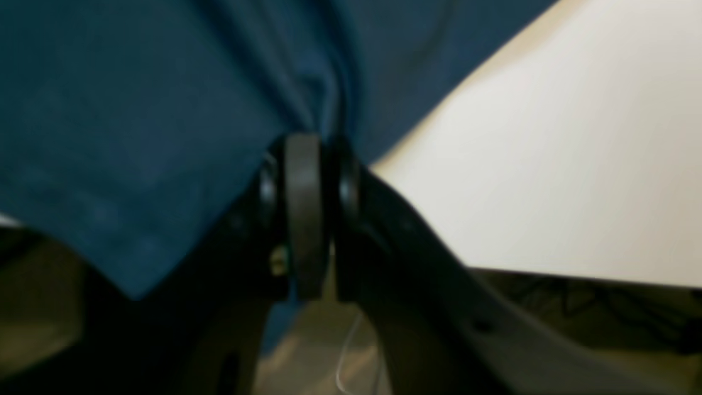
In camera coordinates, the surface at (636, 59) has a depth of 13 centimetres.
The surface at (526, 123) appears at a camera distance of 13 centimetres.
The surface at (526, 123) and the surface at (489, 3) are 4 centimetres apart.
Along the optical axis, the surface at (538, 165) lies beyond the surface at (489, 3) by 2 centimetres.
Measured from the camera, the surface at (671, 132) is 15 centimetres away.
